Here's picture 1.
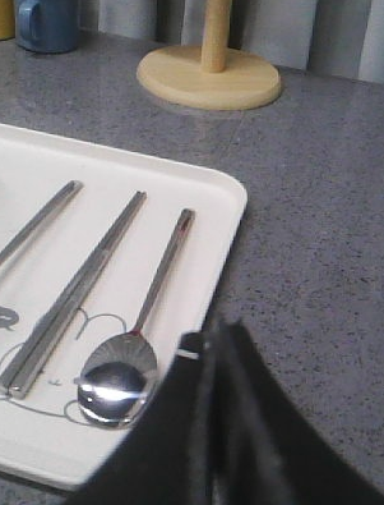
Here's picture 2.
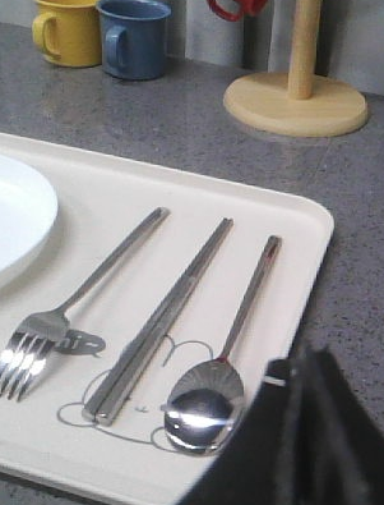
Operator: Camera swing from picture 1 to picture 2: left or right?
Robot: Left.
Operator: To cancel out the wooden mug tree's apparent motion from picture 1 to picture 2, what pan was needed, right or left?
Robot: Right.
